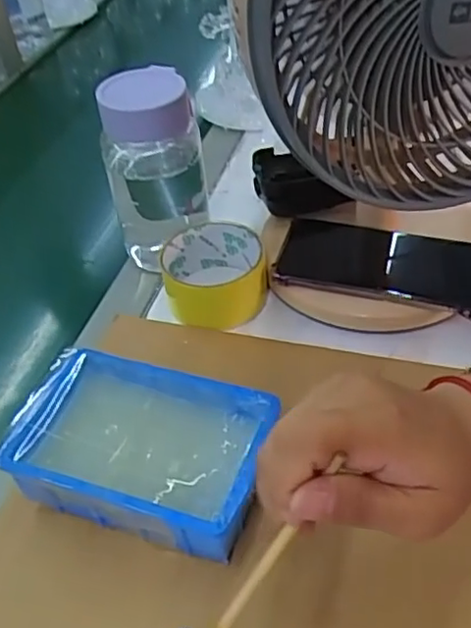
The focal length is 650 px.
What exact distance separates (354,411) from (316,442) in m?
0.021

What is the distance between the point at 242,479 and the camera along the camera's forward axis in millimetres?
351

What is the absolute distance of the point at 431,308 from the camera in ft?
1.577

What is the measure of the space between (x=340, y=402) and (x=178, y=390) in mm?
176

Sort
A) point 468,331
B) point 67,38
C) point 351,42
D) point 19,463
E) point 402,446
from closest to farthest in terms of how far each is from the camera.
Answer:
point 402,446 → point 351,42 → point 19,463 → point 468,331 → point 67,38

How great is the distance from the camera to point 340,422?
0.240 m

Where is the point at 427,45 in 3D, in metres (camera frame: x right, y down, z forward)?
(0.100, -0.139, 0.341)

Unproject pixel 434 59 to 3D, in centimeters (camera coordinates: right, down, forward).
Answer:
(10.6, -13.5, 34.8)

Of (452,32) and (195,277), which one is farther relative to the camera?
(195,277)

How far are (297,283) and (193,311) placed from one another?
93 millimetres

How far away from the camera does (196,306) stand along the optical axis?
0.537 m

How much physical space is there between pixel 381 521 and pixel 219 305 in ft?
1.026

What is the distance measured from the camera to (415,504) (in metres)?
0.244

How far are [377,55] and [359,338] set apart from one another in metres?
0.214

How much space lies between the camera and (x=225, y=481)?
37.9 centimetres

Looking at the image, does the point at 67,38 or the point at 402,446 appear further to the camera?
the point at 67,38

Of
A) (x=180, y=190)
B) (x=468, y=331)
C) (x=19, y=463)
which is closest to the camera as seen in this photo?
(x=19, y=463)

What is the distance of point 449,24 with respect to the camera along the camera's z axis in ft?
1.094

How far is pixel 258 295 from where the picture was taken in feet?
1.749

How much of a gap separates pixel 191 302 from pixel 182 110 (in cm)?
14.8

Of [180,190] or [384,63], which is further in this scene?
[180,190]

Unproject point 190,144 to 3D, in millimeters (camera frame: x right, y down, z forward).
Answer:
(-36, -136, 536)

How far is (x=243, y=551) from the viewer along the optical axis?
36.9 centimetres
